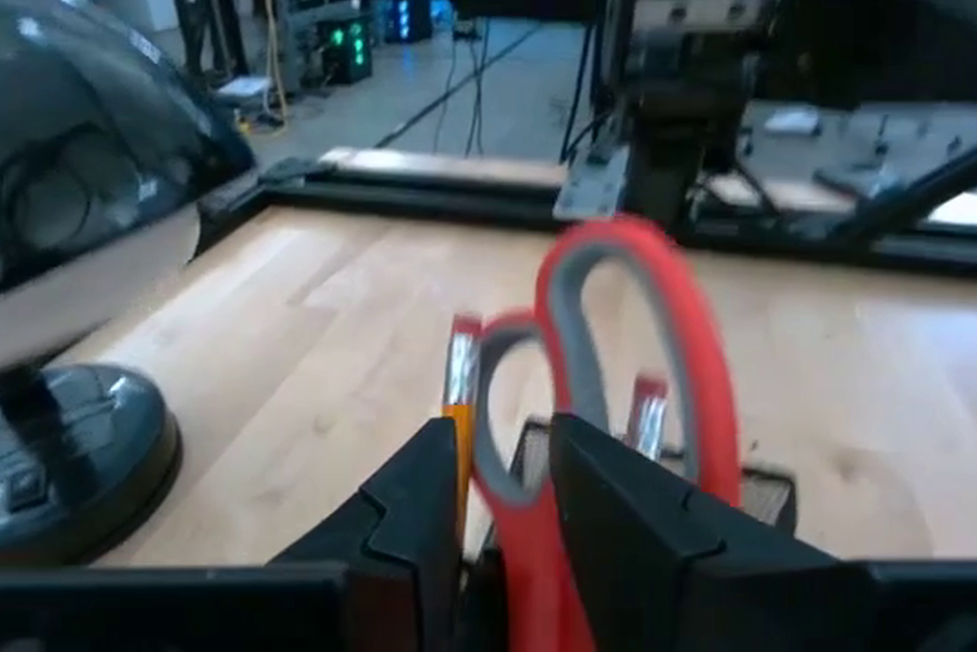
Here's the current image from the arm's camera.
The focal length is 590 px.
The gripper tips — how far from the red-handled scissors? (in mm) Leave out the unit.
46
need the TCP aimed at the black desk lamp, camera frame up or down?
up
How far past the fingertips, in the pointing direction, is the black desk lamp? (in mm) Leave out the unit.
35
